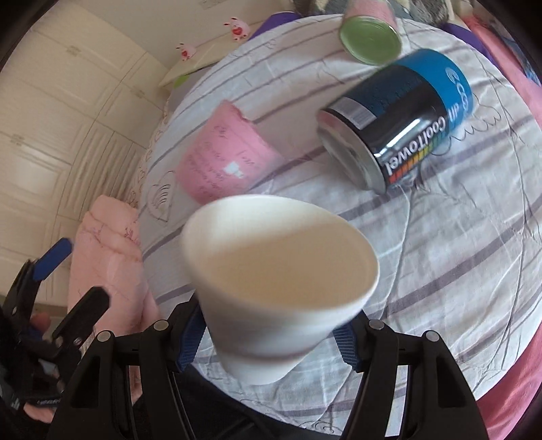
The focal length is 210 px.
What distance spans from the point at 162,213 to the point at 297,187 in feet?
0.51

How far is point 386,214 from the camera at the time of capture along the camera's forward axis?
118 millimetres

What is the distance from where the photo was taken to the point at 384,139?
8.0 cm

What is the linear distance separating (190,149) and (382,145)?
12.2 centimetres

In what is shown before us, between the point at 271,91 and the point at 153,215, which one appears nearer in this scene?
the point at 271,91

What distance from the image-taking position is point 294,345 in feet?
0.25

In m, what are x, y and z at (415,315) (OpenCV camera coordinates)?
(0.088, 0.050, 0.094)

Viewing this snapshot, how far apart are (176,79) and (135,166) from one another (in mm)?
867

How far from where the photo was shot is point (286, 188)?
0.16 meters

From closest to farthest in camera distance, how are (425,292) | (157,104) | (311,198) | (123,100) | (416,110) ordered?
(416,110), (425,292), (311,198), (123,100), (157,104)

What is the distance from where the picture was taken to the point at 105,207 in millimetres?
876

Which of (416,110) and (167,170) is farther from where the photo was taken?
(167,170)

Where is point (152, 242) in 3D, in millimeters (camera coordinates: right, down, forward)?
(-132, 11, 216)

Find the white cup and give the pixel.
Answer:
[278,267]

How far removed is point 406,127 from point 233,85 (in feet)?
0.77

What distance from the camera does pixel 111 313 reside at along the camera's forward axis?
0.51m

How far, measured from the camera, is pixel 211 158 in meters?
0.12

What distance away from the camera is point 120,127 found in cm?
122.4
